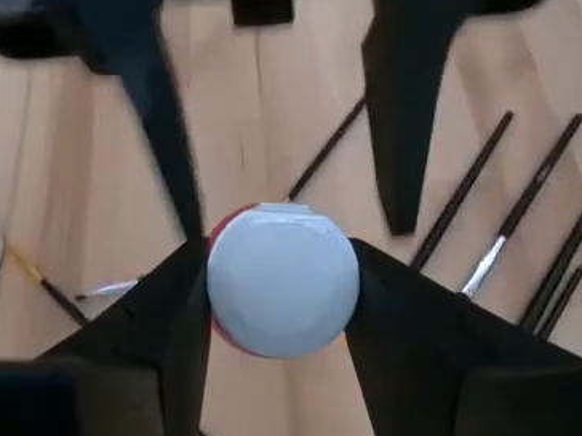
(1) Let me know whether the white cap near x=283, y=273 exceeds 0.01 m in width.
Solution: Yes
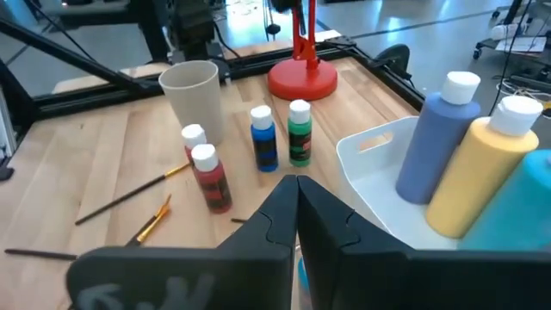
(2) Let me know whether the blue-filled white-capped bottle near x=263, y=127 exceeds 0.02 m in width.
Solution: Yes
